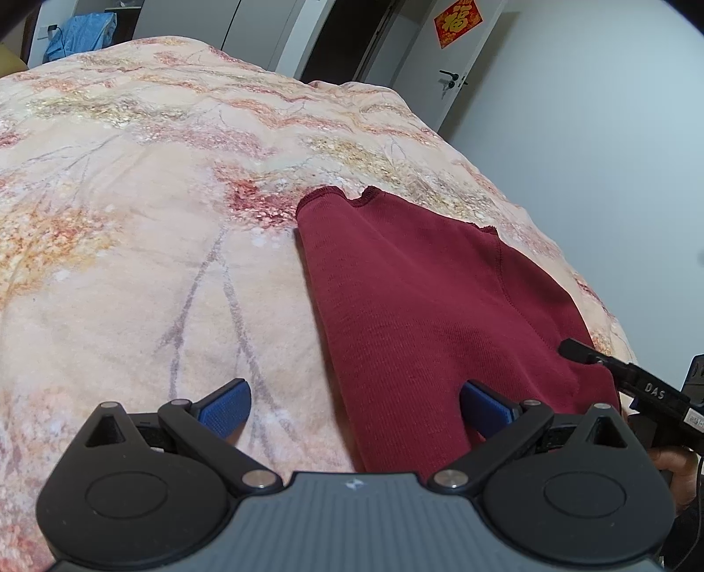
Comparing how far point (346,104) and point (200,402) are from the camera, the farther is point (346,104).
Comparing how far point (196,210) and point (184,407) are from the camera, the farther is point (196,210).
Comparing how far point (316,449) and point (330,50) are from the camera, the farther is point (330,50).
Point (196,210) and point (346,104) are 0.855 m apart.
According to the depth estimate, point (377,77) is 3.208 m from the camera.
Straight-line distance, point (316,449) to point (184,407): 0.069 m.
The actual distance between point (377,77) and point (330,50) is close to 0.724 m.
